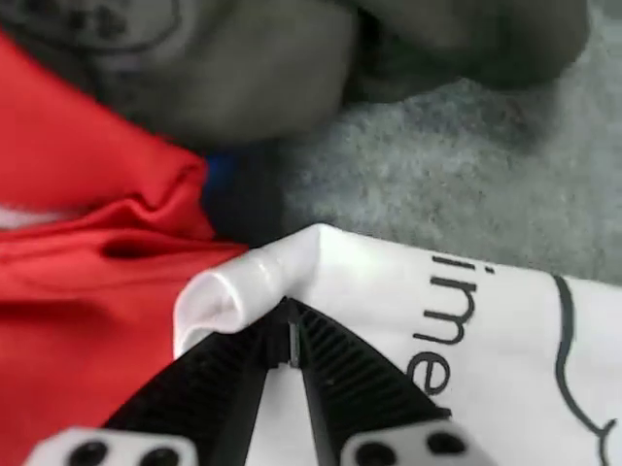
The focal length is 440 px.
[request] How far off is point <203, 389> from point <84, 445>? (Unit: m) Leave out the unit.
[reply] 0.024
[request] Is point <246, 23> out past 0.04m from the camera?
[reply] yes
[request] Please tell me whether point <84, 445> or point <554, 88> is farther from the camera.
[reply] point <554, 88>
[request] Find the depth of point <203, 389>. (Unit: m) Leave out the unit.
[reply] 0.090
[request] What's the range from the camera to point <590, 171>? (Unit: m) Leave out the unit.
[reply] 0.124
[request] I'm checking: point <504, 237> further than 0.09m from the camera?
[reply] yes
